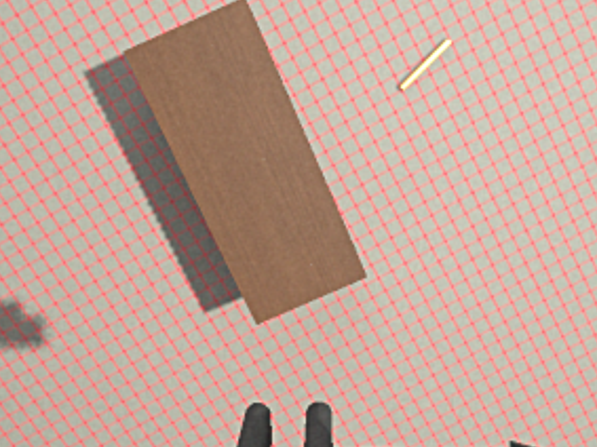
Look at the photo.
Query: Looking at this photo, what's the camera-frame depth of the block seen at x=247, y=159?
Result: 31.2 cm
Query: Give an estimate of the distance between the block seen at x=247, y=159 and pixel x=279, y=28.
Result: 8.1 cm
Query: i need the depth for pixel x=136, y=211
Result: 37.0 cm
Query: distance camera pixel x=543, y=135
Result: 36.6 cm
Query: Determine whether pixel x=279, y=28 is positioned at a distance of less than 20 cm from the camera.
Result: no
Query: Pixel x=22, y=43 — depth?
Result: 35.2 cm
